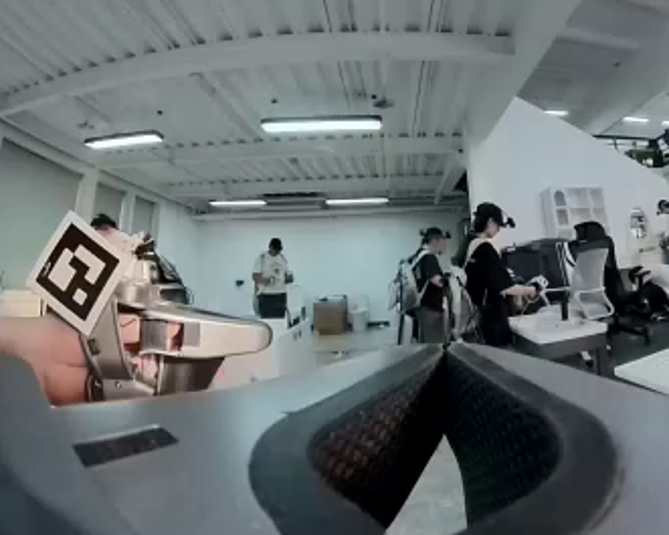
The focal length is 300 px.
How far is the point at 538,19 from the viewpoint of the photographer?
1.20 m

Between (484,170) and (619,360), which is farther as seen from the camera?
(484,170)

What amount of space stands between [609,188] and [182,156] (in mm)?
6584

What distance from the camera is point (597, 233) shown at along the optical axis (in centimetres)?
189.0

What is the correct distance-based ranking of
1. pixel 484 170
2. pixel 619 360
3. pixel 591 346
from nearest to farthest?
pixel 591 346 < pixel 619 360 < pixel 484 170

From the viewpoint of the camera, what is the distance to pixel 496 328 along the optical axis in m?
1.59

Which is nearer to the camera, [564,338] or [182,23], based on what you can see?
[564,338]

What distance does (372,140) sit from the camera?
3818mm

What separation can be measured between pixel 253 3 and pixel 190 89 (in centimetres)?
141.9

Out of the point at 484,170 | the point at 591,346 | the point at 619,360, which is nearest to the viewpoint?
the point at 591,346

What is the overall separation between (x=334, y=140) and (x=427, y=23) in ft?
7.78

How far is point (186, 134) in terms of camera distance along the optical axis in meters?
3.87

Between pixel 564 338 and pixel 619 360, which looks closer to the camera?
pixel 564 338

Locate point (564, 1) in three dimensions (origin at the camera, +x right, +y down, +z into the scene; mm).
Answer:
(1178, -1472, 934)

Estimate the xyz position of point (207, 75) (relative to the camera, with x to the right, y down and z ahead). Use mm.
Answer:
(-1271, -1643, 2513)

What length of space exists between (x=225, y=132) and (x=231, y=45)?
73.50 inches

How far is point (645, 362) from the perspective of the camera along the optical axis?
2.191 feet

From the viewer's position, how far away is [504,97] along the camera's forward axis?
2130 millimetres

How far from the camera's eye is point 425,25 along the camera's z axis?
5.541 feet

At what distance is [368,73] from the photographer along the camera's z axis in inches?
93.16

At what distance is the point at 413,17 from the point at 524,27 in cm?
81.4

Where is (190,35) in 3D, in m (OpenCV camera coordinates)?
(-1.231, -1.648, 1.962)

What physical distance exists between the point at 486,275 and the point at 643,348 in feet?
5.64
